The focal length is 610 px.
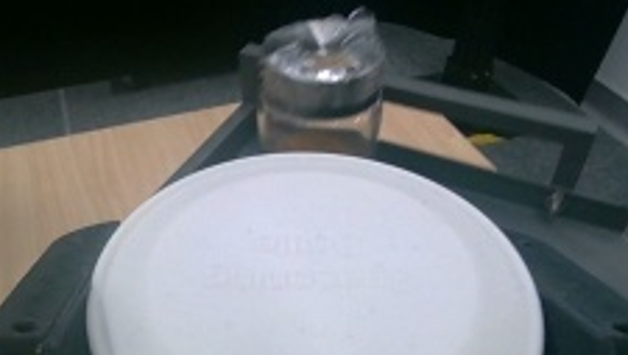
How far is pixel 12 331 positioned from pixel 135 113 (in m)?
1.69

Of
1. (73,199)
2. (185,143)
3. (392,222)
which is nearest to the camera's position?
(392,222)

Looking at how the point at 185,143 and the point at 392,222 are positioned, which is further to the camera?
the point at 185,143

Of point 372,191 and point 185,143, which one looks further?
point 185,143

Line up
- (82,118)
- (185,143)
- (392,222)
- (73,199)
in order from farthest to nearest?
(82,118) > (185,143) > (73,199) > (392,222)

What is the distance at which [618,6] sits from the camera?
1812 mm

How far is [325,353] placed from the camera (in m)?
0.07

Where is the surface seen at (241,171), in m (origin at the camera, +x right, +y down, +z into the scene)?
(-0.012, -0.001, 0.096)

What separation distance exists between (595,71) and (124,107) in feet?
4.57

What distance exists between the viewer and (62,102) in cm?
171.0

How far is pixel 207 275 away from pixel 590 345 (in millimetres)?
48

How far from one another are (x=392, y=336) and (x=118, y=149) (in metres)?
0.60

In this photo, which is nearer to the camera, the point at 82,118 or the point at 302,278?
the point at 302,278

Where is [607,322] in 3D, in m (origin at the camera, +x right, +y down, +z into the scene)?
(0.035, 0.018, 0.076)

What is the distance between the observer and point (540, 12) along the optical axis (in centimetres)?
181.3

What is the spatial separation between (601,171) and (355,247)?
1.81m

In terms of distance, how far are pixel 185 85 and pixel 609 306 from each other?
1800mm

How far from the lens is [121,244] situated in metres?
0.08

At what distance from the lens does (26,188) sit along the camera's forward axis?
1.867 ft

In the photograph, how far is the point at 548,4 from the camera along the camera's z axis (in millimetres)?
1797

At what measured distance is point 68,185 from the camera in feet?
1.89

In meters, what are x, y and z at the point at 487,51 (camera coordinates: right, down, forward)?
(0.458, -0.335, 1.734)

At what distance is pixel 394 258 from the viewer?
84 mm
